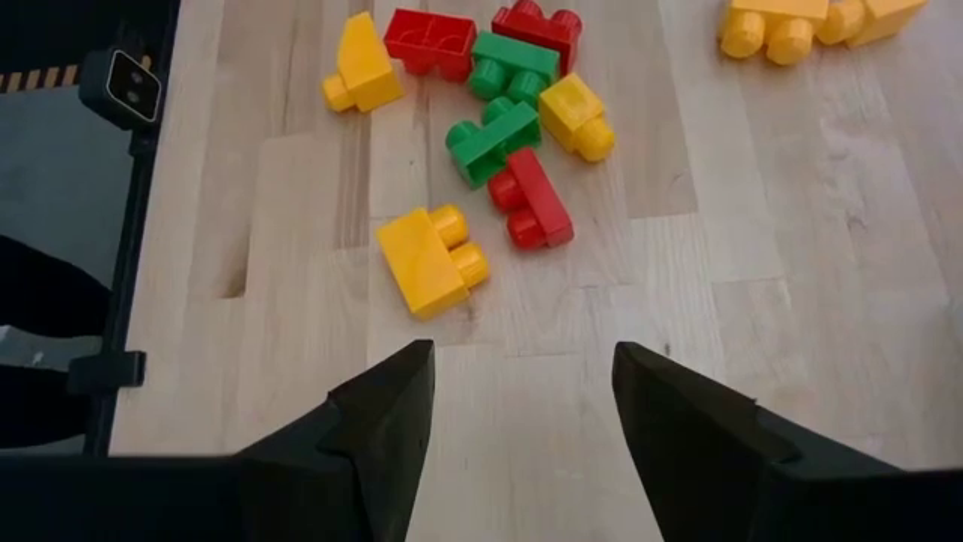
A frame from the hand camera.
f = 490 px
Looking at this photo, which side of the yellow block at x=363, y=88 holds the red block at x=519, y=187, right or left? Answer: right
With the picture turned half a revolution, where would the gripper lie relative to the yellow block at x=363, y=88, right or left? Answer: left
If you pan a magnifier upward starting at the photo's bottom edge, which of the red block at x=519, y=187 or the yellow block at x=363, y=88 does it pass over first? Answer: the red block
